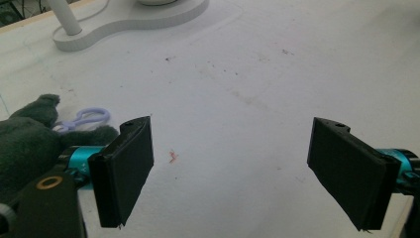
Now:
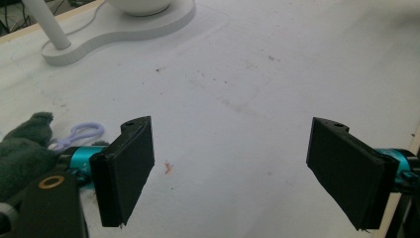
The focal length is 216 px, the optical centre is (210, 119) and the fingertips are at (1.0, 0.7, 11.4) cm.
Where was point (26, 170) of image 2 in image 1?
[28, 148]
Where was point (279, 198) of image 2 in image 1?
[288, 194]
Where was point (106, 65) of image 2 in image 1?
[116, 53]
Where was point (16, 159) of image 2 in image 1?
[19, 137]
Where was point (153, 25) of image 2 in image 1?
[164, 14]
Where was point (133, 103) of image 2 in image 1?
[140, 91]
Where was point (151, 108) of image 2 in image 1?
[158, 97]
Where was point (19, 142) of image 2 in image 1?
[23, 120]
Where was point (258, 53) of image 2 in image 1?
[271, 45]
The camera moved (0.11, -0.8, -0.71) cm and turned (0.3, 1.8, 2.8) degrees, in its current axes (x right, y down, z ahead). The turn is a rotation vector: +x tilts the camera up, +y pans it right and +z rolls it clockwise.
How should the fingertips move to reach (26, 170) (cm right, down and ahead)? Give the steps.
Match in image 1: (28, 148)
Lens distortion: small
Corrected for the turn = (28, 148) rotated by (-0.3, -1.8, -2.8) degrees = (18, 159)
Shift in y = 159 - 170 = -11 px
Pixels from centre = 159 - 119 = 40 px
Depth = (focal length * move down - pixels from centre * move ahead) / shift = (216 * (-0.8) - 40 * (-0.71)) / (-11) = (-172.8 - (-28.4)) / (-11) = -144.4 / (-11) = 13.1 cm
Right of the camera ≈ -11.3 cm
Down from the camera ≈ 3.2 cm
From the fingertips = (right, down, depth) - fingertips = (-11.3, 3.2, 13.1) - (1.0, 0.7, 11.4) = (-12.3, 2.5, 1.7) cm
Between the fingers? no
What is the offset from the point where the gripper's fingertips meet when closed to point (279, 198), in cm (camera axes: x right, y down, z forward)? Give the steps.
Match in image 1: (288, 194)
Lens distortion: small
Corrected for the turn = (288, 194) rotated by (-0.3, -1.8, -2.8) degrees = (284, 191)
Shift in y = 191 - 198 = -7 px, too small to triangulate
Depth by eye ≈ 16.5 cm
Right of the camera = (x - centre x) * depth / focal length = (279 - 210) * 16.5 / 216 = 5.3 cm
Down from the camera = (y - centre y) * depth / focal length = (198 - 119) * 16.5 / 216 = 6.0 cm
From the fingertips = (right, down, depth) - fingertips = (5.3, 6.0, 16.5) - (1.0, 0.7, 11.4) = (4.3, 5.3, 5.1) cm
Between the fingers? no
